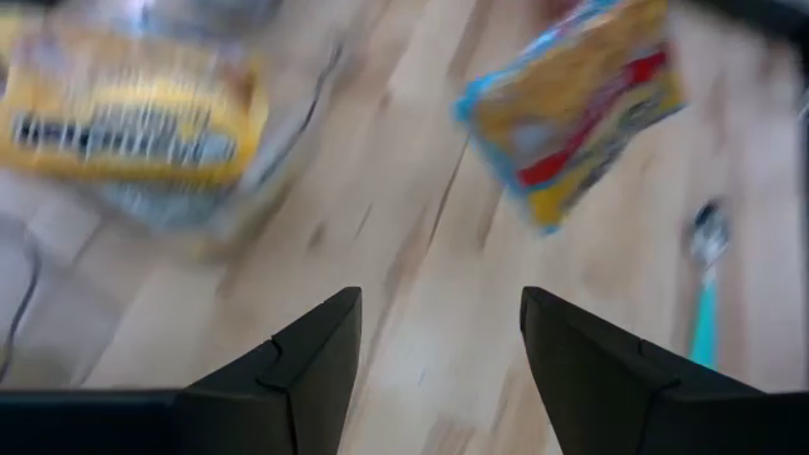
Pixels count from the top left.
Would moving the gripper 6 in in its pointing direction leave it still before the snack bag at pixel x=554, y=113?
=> Nope
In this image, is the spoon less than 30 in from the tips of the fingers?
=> Yep
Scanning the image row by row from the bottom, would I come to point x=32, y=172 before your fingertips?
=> Nope.
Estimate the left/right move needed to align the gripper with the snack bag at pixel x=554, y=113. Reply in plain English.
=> Best guess: 2.3 in right.
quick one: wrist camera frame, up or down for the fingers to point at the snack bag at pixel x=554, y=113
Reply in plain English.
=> Go up to aim at the snack bag at pixel x=554, y=113.
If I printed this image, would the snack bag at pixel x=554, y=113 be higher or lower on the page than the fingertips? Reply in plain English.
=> The snack bag at pixel x=554, y=113 is higher in the image.
